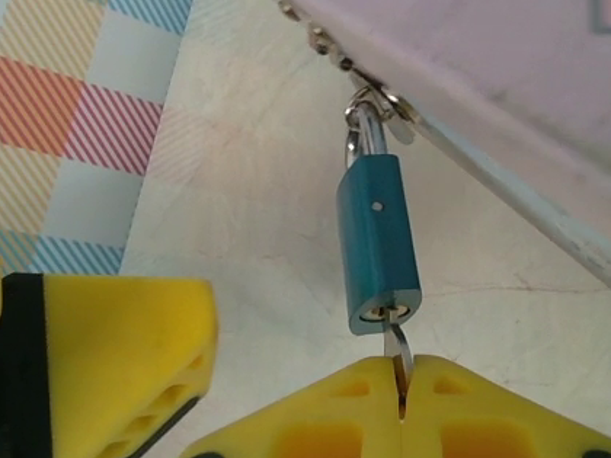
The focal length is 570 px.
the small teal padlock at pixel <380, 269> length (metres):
0.04
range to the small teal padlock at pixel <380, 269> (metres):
0.09
